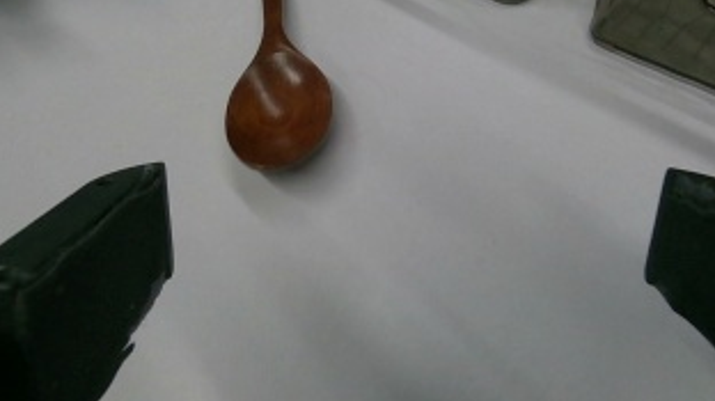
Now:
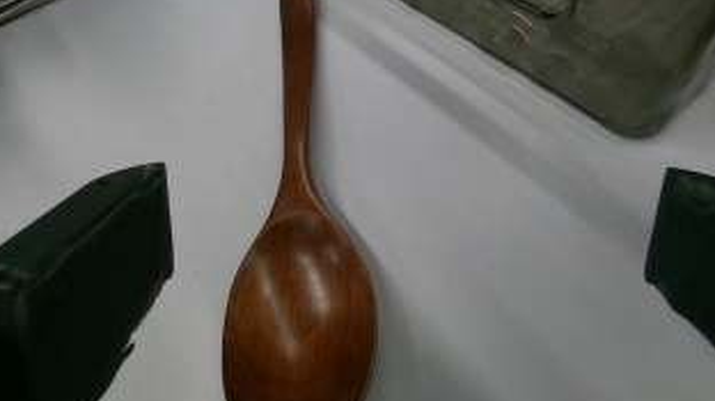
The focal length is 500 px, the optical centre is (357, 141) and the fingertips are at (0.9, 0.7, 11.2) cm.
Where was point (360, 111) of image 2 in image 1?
[320, 3]
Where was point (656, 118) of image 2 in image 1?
out of view
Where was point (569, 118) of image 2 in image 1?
out of view
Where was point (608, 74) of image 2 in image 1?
out of view
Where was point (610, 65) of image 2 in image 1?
out of view
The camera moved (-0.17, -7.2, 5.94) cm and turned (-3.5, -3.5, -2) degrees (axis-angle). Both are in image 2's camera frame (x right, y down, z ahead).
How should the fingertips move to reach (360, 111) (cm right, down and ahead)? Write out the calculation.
Same point in image 1: (320, 3)
Lens distortion: small
With the camera's turn undone = (320, 3) rotated by (3.5, 3.5, 2) degrees = (356, -31)
Disparity in y = -31 - 111 = -142 px
Pixels from centre = -31 - 141 = -172 px
Depth = (focal length × move down - pixels from centre × move ahead) / disparity = (500 × (-7.2) - (-172) × 5.94) / (-142) = (-3600 - (-1021.68)) / (-142) = -2578.32 / (-142) = 18.2 cm
Right of the camera = (x - centre x) × depth / focal length = (360 - 357) × 18.2 / 500 = 0.1 cm
Down from the camera = (y - centre y) × depth / focal length = (111 - 141) × 18.2 / 500 = -1.1 cm
Offset = (right, down, depth) - fingertips = (0.1, -1.1, 18.2) - (0.9, 0.7, 11.2) = (-0.8, -1.8, 7.0) cm
Between the fingers? no
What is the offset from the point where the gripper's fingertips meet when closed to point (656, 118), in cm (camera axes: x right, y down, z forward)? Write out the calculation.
Same point in image 1: out of view, so can't triangulate
Depth ≈ 14.8 cm
Right of the camera = (x - centre x) × depth / focal length = (656 - 357) × 14.8 / 500 = 8.9 cm
Down from the camera = (y - centre y) × depth / focal length = (118 - 141) × 14.8 / 500 = -0.7 cm
Offset = (right, down, depth) - fingertips = (8.9, -0.7, 14.8) - (0.9, 0.7, 11.2) = (8.0, -1.4, 3.6) cm
Between the fingers? no
